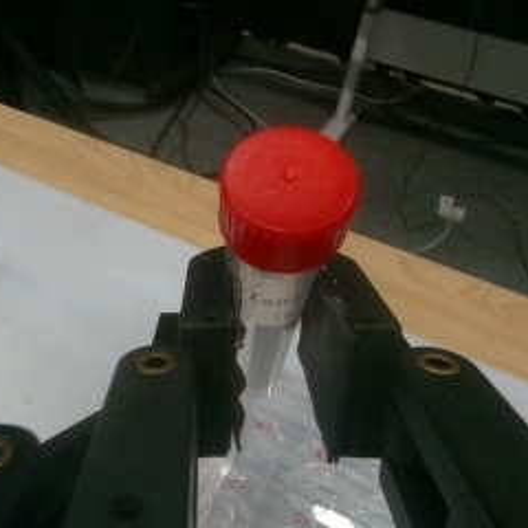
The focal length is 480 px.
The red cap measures 0.7 inches across.
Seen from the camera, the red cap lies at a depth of 2.3 inches.
